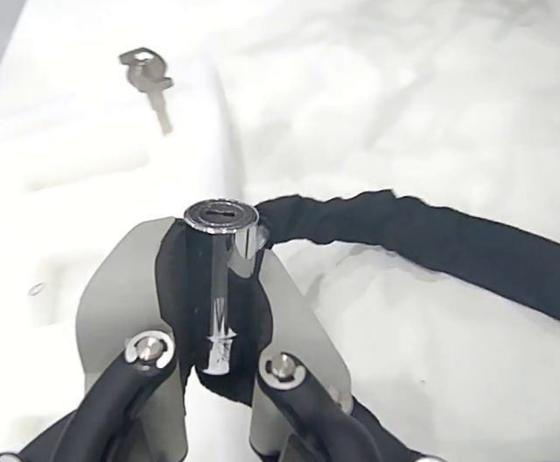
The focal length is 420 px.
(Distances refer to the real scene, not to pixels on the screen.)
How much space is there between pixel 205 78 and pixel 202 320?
0.706ft

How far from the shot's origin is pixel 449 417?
202 millimetres

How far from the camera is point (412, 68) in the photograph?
31.1cm

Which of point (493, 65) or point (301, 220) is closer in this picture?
point (301, 220)

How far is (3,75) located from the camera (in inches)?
15.01

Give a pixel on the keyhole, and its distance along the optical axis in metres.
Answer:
[220, 218], 0.114 metres

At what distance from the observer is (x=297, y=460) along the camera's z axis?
78 mm

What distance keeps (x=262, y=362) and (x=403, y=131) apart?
0.770 feet

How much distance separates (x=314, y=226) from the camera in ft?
0.78

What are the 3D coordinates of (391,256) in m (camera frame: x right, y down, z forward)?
(0.062, 0.015, 0.244)

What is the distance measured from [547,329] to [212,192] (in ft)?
0.61

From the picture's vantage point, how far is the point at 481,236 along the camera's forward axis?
22.9 centimetres

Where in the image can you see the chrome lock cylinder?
[220, 310]

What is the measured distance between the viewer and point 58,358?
0.20m

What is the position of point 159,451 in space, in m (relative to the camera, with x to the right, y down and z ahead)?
(-0.026, 0.049, 0.086)

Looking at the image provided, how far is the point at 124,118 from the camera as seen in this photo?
279 millimetres

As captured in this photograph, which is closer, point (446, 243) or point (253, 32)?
point (446, 243)

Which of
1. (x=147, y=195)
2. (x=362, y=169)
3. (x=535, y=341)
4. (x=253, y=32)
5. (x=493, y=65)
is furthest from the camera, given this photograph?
(x=253, y=32)

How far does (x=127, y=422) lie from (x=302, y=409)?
0.03 metres
